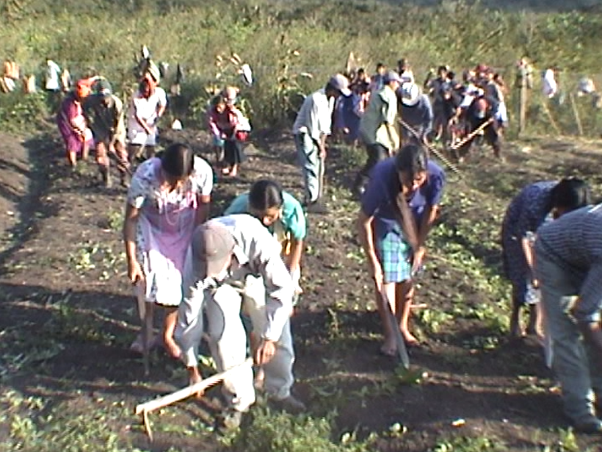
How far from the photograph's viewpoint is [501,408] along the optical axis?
17.8 feet

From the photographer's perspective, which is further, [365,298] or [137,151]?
[137,151]

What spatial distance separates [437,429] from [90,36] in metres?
20.0

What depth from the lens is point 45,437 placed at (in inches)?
204

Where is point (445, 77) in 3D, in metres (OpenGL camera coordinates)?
(2.32, 2.38, -15.76)

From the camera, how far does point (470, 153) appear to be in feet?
48.4

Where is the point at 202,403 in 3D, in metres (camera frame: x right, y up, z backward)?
(-0.56, -1.01, -5.63)

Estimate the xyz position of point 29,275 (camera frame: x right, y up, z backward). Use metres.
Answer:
(-2.21, -0.40, -8.03)

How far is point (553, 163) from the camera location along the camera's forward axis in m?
14.2

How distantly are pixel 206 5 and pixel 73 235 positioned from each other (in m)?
22.8

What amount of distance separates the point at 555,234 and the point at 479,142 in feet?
35.5

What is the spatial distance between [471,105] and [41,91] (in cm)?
911

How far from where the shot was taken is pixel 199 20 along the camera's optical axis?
25.6 metres

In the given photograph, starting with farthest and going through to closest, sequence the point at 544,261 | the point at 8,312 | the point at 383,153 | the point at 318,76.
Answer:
the point at 318,76
the point at 383,153
the point at 8,312
the point at 544,261

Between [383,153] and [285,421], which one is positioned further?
[383,153]

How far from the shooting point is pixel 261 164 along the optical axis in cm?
1409

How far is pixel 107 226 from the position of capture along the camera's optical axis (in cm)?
1006

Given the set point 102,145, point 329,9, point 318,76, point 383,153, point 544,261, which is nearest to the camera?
point 544,261

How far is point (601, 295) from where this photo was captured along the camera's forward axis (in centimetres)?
442

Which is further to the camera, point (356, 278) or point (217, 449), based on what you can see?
point (356, 278)

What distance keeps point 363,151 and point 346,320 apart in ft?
24.0

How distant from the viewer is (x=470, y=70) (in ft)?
66.0

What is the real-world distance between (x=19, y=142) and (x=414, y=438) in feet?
43.1
